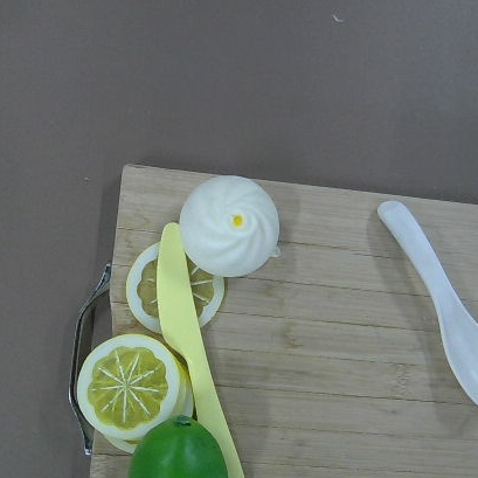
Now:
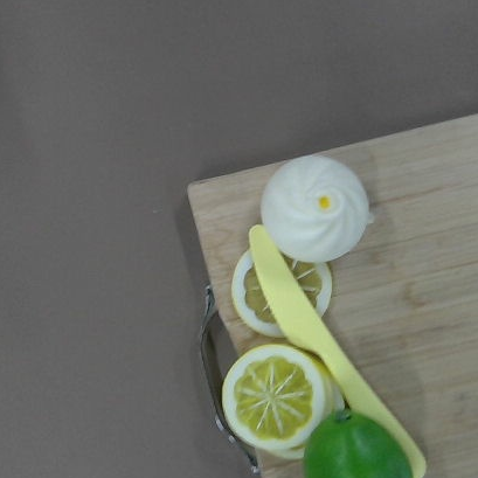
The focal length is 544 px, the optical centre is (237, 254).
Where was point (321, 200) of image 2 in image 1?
[236, 218]
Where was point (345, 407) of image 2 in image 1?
[192, 417]
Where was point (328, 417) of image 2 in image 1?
[170, 419]
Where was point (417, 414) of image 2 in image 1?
[257, 445]
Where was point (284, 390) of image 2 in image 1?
[140, 383]
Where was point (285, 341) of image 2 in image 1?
[160, 338]
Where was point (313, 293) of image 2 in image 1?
[202, 303]
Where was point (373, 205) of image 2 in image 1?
[283, 242]
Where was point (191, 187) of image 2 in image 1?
[127, 167]
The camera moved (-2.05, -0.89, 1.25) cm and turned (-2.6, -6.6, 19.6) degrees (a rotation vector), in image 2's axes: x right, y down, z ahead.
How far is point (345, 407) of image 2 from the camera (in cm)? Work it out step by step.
Same point in image 1: (192, 417)
Lens distortion: small
Corrected for the turn = (192, 417) rotated by (2.6, 6.6, -19.6) degrees = (306, 386)
Shift in x = 306 − 345 = -39 px
Pixels from centre = 306 − 237 = 69 px
Depth = (focal length × move right − pixels from centre × move ahead) ÷ shift = (544 × (-2.05) − 69 × 1.25) ÷ (-39) = (-1115.2 − 86.25) ÷ (-39) = -1201.45 ÷ (-39) = 30.8 cm
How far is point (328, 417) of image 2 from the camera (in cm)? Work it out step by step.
Same point in image 1: (170, 419)
Lens distortion: small
Corrected for the turn = (170, 419) rotated by (2.6, 6.6, -19.6) degrees = (286, 395)
Shift in x = 286 − 328 = -42 px
Pixels from centre = 286 − 237 = 49 px
Depth = (focal length × move right − pixels from centre × move ahead) ÷ shift = (544 × (-2.05) − 49 × 1.25) ÷ (-42) = (-1115.2 − 61.25) ÷ (-42) = -1176.45 ÷ (-42) = 28.0 cm
